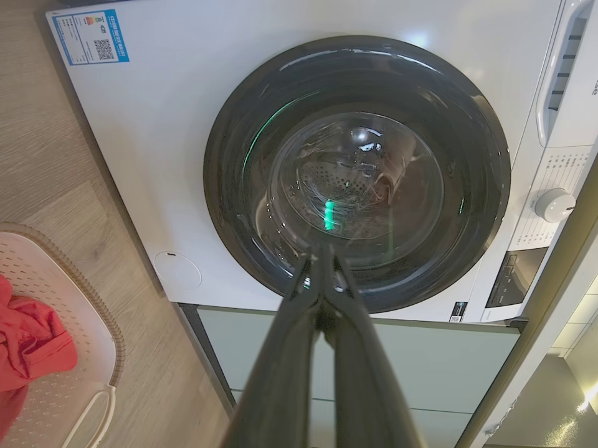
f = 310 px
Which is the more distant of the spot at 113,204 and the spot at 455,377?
The spot at 455,377 is the farther one.
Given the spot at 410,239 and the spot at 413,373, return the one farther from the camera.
The spot at 413,373 is the farther one.
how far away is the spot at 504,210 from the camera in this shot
Around 17.7 inches.
